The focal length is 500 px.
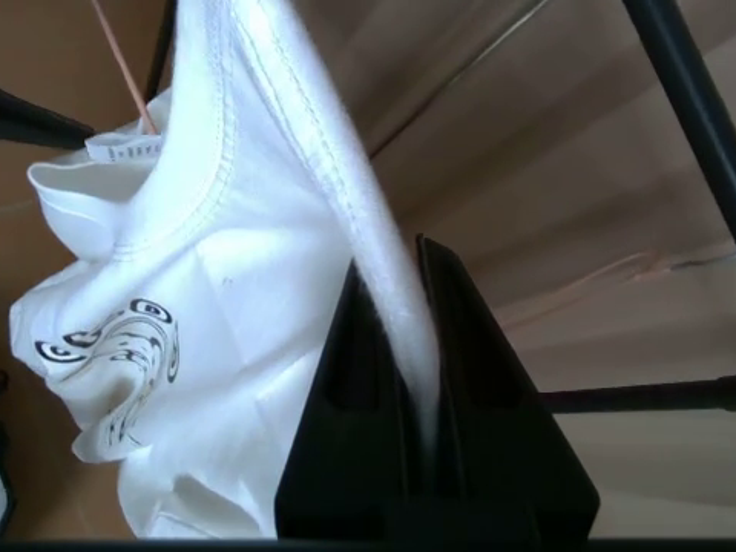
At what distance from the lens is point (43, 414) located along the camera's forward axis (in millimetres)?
1032

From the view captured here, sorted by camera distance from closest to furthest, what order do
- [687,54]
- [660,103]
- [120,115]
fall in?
[687,54], [660,103], [120,115]

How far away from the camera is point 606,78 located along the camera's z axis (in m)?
0.602

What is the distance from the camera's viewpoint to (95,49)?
124.1 centimetres

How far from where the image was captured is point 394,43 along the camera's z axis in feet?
2.825

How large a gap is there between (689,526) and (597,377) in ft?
0.932

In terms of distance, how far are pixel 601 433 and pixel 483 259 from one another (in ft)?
1.213

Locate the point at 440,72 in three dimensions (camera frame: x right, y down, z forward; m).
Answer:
(0.121, -0.336, 0.815)

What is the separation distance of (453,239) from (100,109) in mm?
936

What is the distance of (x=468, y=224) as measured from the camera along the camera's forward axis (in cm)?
91.5

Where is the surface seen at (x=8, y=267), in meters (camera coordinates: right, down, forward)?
(-0.776, -0.018, 1.053)

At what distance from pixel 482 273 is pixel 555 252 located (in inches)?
7.09

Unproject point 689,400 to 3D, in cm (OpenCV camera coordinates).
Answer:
(22.1, 8.6, 33.7)

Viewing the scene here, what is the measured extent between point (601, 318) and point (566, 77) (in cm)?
36.3

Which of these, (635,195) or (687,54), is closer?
(687,54)

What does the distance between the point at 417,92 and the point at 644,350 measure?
0.562m

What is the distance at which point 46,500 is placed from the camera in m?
1.003

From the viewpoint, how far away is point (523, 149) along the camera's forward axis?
746mm

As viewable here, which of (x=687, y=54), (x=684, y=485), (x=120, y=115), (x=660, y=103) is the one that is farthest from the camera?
(x=120, y=115)

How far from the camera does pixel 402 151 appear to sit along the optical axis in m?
0.976

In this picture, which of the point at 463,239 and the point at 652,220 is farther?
the point at 463,239

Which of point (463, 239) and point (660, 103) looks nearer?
point (660, 103)

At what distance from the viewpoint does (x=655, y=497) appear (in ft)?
2.735
